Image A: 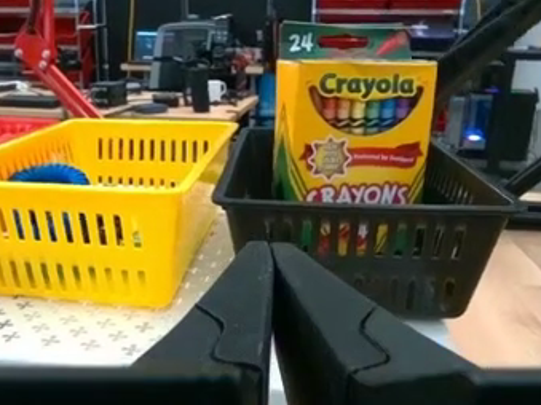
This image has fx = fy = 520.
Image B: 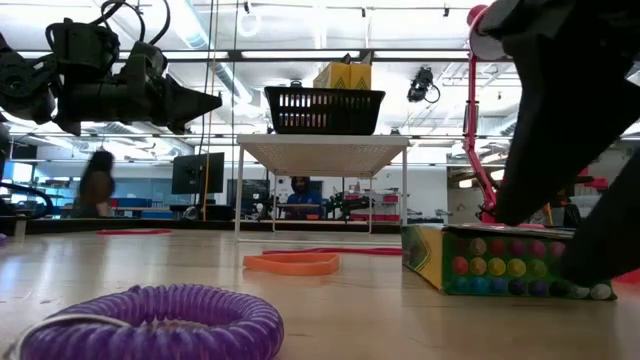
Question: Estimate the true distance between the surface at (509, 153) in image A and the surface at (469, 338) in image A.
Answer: My estimate is 359 cm.

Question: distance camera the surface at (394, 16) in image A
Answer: The camera is 412 cm from the surface at (394, 16) in image A.

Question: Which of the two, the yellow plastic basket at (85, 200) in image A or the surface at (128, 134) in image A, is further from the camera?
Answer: The surface at (128, 134) in image A, I'd say.

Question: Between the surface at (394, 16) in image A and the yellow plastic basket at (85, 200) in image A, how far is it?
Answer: ~433 cm

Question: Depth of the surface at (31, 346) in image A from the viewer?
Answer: Approximately 19 cm.

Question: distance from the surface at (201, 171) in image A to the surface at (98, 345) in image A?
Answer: Around 8 cm.

